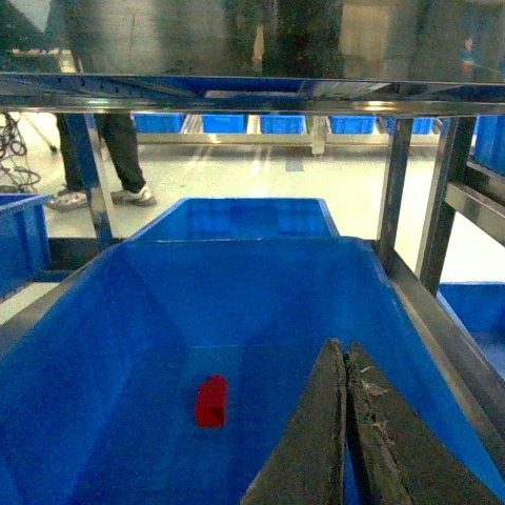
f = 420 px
- camera depth of the small red plastic one-stud block: 19 inches
- max dimension of the small red plastic one-stud block: 2 inches
